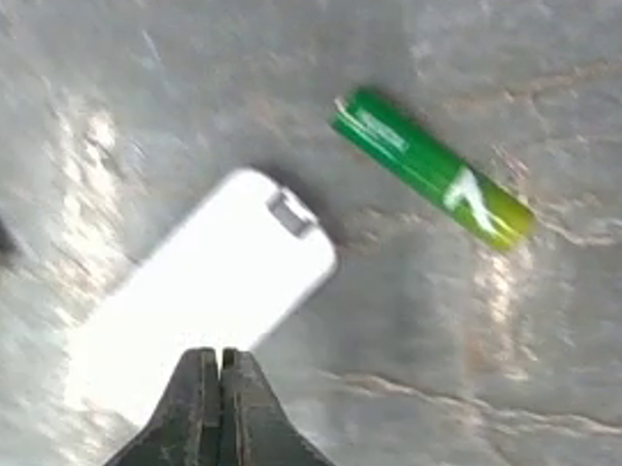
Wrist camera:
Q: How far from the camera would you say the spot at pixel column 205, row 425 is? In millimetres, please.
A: 109 millimetres from the camera.
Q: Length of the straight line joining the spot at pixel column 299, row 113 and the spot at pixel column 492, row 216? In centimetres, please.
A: I'd say 4.3 centimetres.
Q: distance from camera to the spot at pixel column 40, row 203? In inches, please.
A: 7.5 inches.
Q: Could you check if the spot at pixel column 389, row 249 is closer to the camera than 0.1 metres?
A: no
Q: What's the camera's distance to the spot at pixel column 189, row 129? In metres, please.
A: About 0.186 metres.
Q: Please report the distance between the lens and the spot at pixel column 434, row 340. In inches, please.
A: 7.4 inches from the camera.
